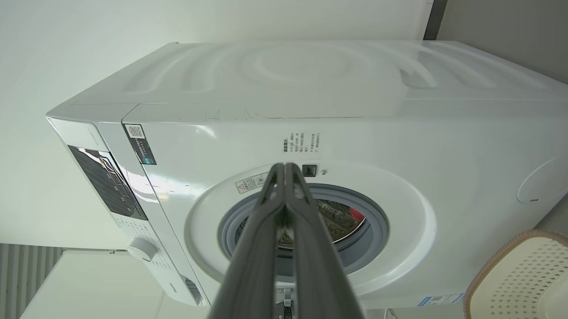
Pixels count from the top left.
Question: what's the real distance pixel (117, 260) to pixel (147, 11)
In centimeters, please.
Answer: 132.3

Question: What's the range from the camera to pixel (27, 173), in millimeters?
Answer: 1094

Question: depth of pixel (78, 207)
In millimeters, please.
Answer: 1235

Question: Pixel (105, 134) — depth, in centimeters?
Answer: 30.0

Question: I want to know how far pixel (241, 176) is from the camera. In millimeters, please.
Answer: 361

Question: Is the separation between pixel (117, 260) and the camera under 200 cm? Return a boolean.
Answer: true

